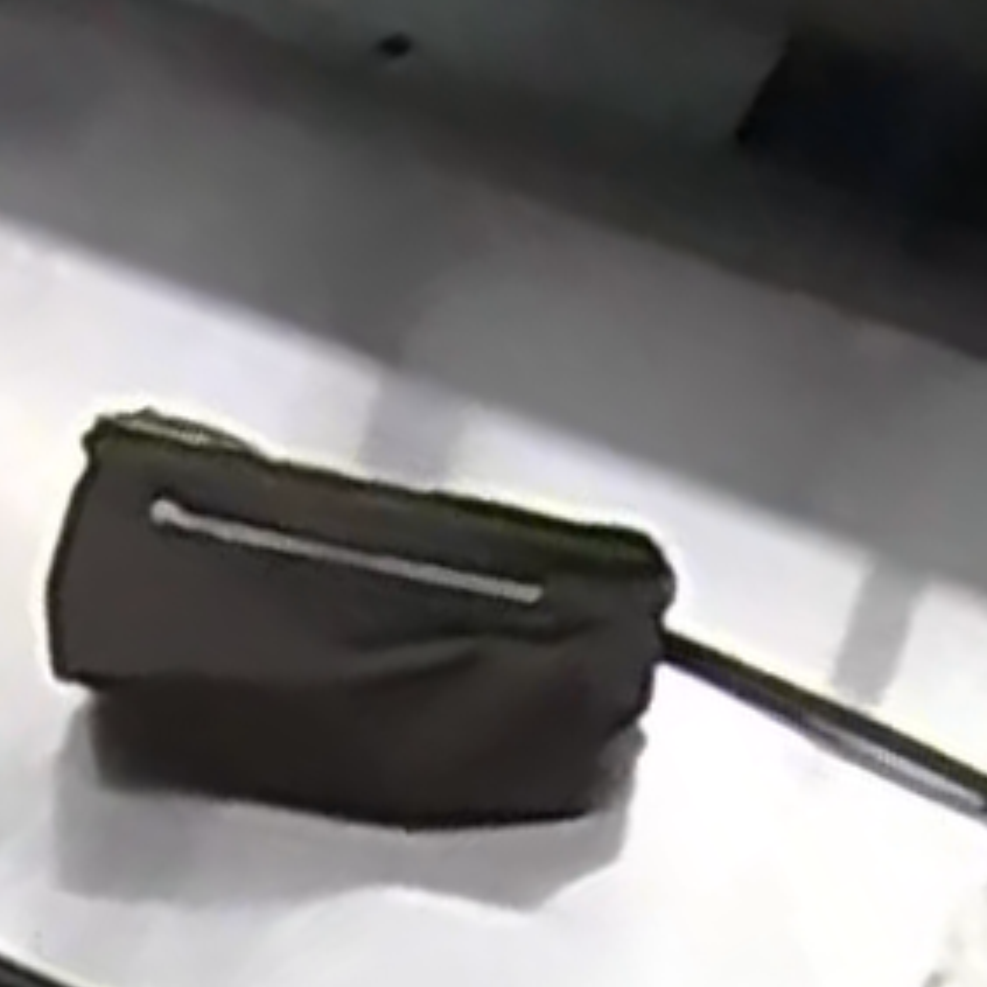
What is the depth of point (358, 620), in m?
1.051
